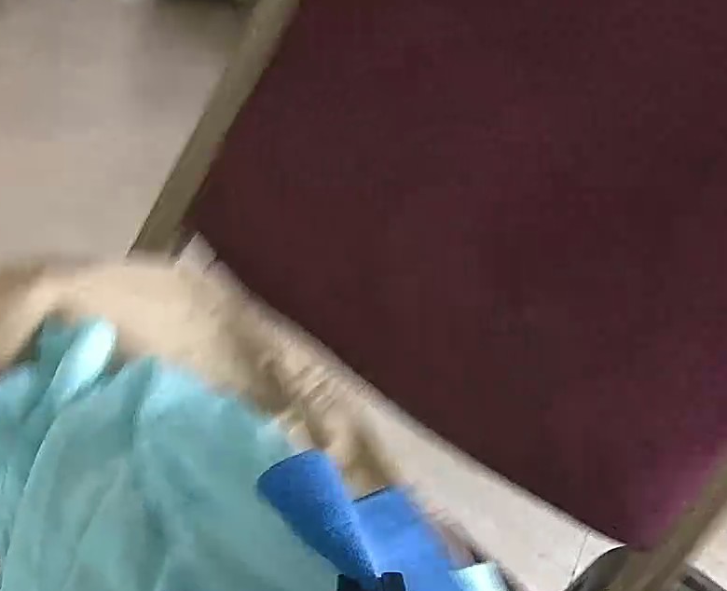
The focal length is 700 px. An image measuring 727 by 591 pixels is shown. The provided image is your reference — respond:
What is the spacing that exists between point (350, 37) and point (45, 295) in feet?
0.655

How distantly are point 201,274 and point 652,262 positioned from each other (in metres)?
0.237

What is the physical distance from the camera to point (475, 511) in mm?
1009

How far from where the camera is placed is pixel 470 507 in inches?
39.95

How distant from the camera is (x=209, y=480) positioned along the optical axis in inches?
9.70

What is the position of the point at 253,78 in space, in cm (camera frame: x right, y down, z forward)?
(-5.9, -12.0, 36.2)

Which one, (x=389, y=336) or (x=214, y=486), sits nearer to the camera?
(x=214, y=486)

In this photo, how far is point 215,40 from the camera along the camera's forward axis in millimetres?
2639

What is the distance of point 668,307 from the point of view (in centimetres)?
30.7

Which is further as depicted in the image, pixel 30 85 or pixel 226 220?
pixel 30 85

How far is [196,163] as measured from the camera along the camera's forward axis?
37.9 cm

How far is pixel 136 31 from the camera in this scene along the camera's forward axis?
2.456 meters

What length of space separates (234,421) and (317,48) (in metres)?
0.197

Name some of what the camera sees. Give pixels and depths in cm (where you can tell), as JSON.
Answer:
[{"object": "light teal garment", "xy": [114, 497], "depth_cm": 24.0}, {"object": "blue cloth", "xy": [318, 504]}]

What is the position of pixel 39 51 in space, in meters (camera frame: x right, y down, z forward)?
(-1.033, -0.832, 1.979)

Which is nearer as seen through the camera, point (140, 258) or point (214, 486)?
point (214, 486)

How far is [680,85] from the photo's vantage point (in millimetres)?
292

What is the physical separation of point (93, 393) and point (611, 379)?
0.787ft
